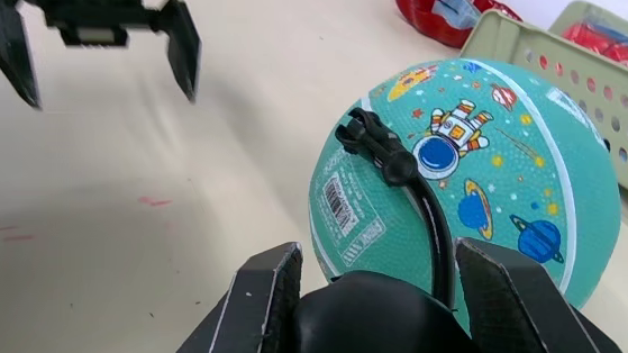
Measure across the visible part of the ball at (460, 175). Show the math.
True size ≈ 14.8 cm
Endpoints: (318, 159), (618, 193)
Apparent size = √((618 − 318)² + (193 − 159)²) = 302 px
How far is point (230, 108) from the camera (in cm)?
41.7
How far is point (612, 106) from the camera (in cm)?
43.5
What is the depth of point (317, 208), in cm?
22.4
